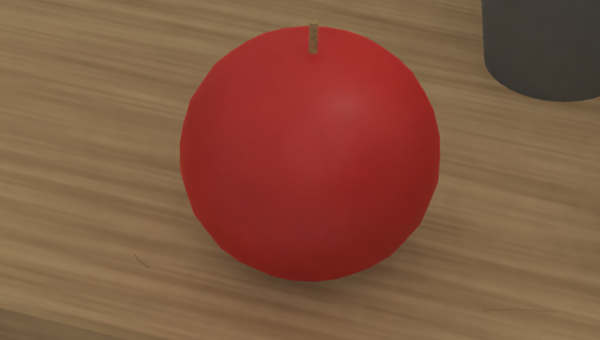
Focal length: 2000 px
| point-to-point distance pixel column 207, row 193–pixel column 247, row 95 (centimetres) | 3 |
| distant one of pixel column 376, row 336, pixel column 427, row 79 | pixel column 427, row 79 |
| pixel column 218, row 64 range from camera (centimetres) | 59 |
